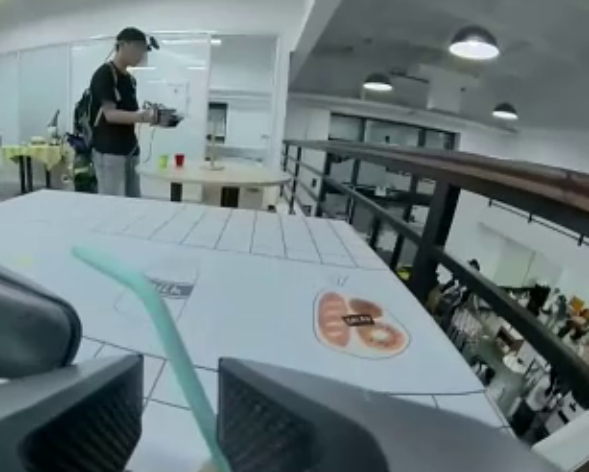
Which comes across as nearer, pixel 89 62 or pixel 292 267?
pixel 292 267

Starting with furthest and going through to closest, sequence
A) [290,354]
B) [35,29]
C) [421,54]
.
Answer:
[421,54]
[35,29]
[290,354]

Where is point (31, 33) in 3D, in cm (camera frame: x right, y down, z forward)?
(-375.8, -326.4, 257.9)

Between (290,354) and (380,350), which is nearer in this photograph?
(290,354)

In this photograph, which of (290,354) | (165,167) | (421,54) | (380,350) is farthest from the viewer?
(421,54)

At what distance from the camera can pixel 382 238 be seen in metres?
7.952

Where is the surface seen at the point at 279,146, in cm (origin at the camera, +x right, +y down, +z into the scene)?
(-17.0, -121.5, 394.1)

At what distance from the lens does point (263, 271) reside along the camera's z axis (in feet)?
1.601

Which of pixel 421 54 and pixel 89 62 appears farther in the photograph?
pixel 421 54

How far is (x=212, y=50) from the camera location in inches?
136.88

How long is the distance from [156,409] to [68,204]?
0.700m

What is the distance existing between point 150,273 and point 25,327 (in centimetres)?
37.0

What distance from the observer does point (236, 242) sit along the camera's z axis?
0.586 metres

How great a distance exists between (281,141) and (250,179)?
258.8 centimetres

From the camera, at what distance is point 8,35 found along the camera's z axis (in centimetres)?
246.6

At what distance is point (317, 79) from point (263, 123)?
85.71 inches

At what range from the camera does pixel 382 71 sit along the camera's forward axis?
5291mm

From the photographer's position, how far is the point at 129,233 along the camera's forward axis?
525 mm

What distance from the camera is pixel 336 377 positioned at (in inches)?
11.76

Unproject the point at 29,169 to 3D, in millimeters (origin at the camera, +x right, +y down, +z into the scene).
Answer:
(-3738, -970, 2916)

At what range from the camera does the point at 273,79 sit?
11.733 feet

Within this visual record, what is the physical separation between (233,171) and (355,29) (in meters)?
4.626

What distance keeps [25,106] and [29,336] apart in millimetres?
5442
